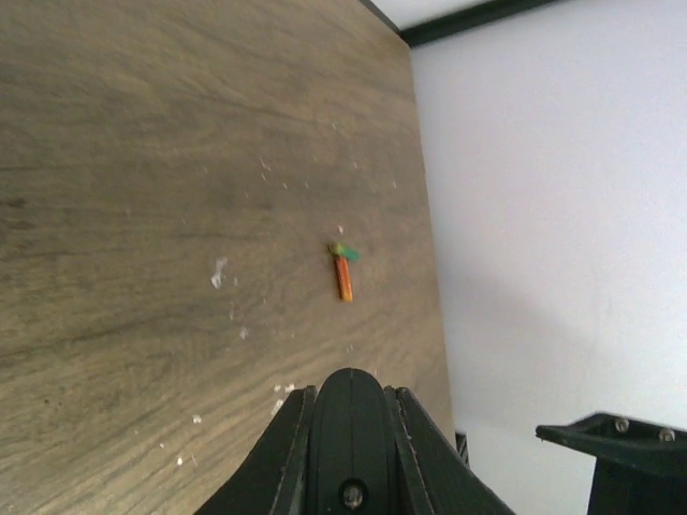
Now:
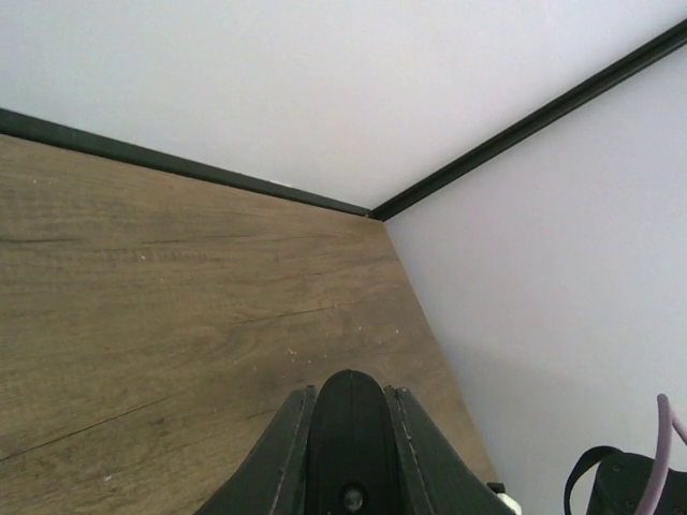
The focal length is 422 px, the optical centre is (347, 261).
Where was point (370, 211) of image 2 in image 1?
[398, 30]
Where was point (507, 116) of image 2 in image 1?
out of view
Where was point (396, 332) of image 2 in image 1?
[393, 185]
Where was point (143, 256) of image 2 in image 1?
out of view
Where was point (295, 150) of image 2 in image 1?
out of view
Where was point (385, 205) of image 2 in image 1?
[415, 29]
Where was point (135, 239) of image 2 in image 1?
out of view
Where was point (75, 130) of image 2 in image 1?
out of view
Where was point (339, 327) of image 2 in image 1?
[332, 155]
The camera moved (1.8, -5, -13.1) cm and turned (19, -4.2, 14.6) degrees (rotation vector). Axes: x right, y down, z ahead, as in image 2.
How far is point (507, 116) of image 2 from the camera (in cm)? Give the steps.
Same point in image 1: out of view, so can't triangulate
Estimated depth ≈ 74.9 cm
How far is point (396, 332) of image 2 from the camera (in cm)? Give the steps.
Same point in image 1: (393, 185)
Lens distortion: small
Without the rotation = (393, 185) rotated by (-19, 4.2, -14.6) degrees = (421, 312)
Disparity in x = 421 - 396 = 25 px
Pixels from centre = 421 - 347 = 74 px
Depth = (focal length × move right - pixels from centre × move ahead) / disparity = (422 × 1.8 - 74 × (-13.1)) / 25 = (759.6 - (-969.4)) / 25 = 1729 / 25 = 69.2 cm
